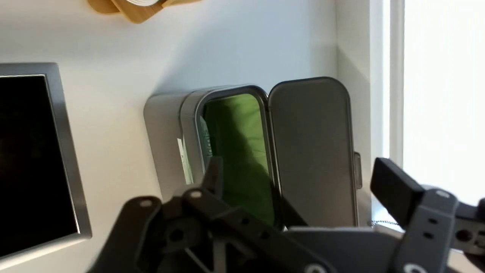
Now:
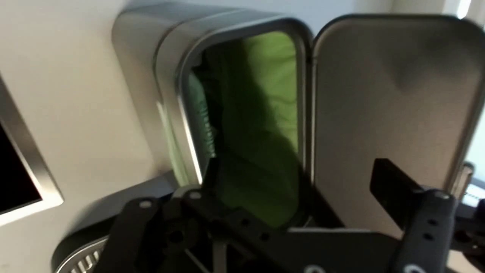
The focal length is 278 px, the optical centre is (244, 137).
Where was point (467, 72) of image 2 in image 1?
[340, 102]
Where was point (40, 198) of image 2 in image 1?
[76, 232]
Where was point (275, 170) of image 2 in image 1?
[257, 192]
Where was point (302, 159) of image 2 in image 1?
[272, 178]
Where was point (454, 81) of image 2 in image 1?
[336, 107]
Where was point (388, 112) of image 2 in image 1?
[312, 131]
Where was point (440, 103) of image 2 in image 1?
[334, 120]
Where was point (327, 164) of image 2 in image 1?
[288, 176]
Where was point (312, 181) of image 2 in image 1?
[280, 193]
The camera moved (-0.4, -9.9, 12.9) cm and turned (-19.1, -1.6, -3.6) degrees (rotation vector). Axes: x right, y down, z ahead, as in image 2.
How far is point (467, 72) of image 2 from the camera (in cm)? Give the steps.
Match in image 1: (340, 102)
Lens distortion: small
Corrected for the turn = (340, 102) rotated by (19.1, 1.6, 3.6) degrees = (365, 6)
Shift in x = 365 - 467 = -102 px
Pixels from centre = 365 - 244 = 121 px
Depth = (focal length * move right - pixels from centre * move ahead) / shift = (278 * (-0.4) - 121 * 12.9) / (-102) = (-111.2 - 1560.9) / (-102) = -1672.1 / (-102) = 16.4 cm
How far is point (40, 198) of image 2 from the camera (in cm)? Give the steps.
Match in image 1: (76, 232)
Lens distortion: small
Corrected for the turn = (76, 232) rotated by (19.1, 1.6, 3.6) degrees = (92, 126)
Shift in y = 126 - 198 = -72 px
Pixels from centre = 126 - 137 = -11 px
Depth = (focal length * move down - pixels from centre * move ahead) / shift = (278 * (-9.9) - (-11) * 12.9) / (-72) = (-2752.2 - (-141.9)) / (-72) = -2610.3 / (-72) = 36.3 cm
